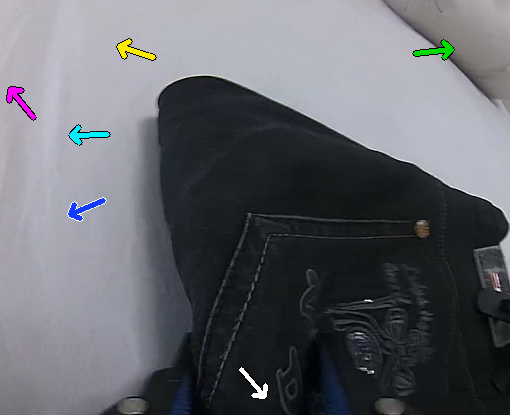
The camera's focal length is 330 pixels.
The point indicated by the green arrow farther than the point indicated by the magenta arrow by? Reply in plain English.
The gap is 550 mm.
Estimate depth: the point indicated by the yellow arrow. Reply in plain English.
The depth is 225 mm.
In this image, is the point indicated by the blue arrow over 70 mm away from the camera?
Yes.
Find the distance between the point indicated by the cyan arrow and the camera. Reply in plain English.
The camera is 170 mm from the point indicated by the cyan arrow.
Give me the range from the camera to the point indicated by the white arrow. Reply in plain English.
Maybe 100 mm.
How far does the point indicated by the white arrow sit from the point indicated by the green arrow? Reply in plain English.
Just about 949 mm.
